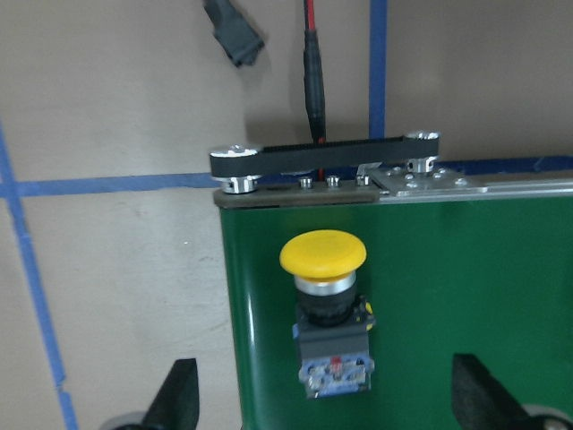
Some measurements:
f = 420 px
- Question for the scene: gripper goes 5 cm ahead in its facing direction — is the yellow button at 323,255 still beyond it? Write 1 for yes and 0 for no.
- 0
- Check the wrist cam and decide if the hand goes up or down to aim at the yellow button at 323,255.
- Up
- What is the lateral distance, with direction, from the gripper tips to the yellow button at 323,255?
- Right 0.3 cm
